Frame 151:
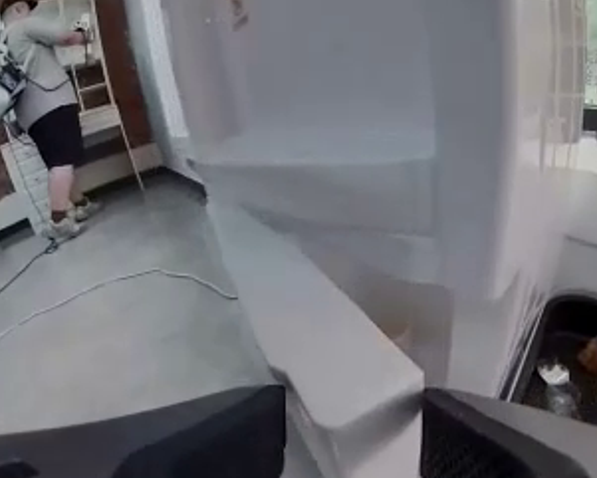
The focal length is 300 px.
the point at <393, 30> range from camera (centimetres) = 11.5
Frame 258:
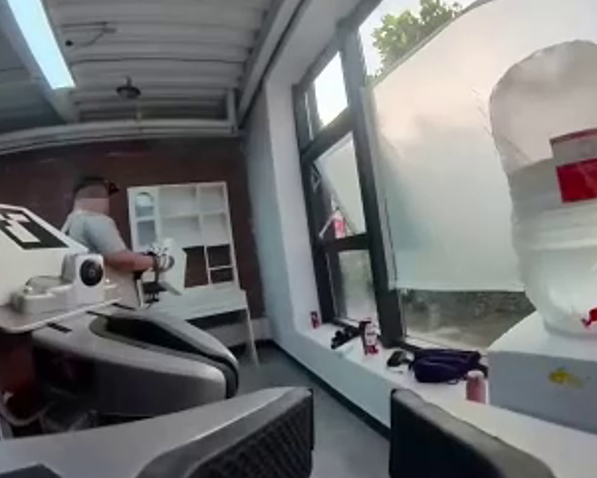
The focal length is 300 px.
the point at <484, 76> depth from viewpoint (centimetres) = 102.0
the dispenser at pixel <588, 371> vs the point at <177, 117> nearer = dispenser at pixel <588, 371>
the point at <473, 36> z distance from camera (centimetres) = 102.8
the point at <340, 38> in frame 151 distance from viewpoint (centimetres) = 14.2
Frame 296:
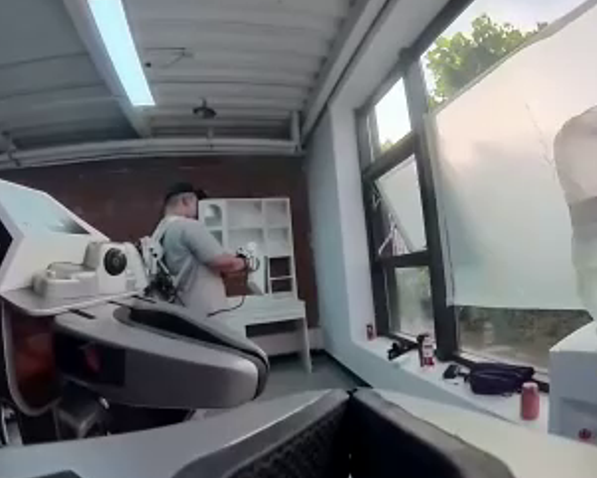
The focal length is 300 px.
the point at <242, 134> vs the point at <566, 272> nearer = point at <566, 272>
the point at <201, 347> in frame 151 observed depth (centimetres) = 70.2
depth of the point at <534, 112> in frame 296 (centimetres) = 106.5
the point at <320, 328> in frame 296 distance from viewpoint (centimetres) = 344.4
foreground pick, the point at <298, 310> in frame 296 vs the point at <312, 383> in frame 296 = point at <312, 383> in frame 296
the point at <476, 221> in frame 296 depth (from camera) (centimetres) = 150.2
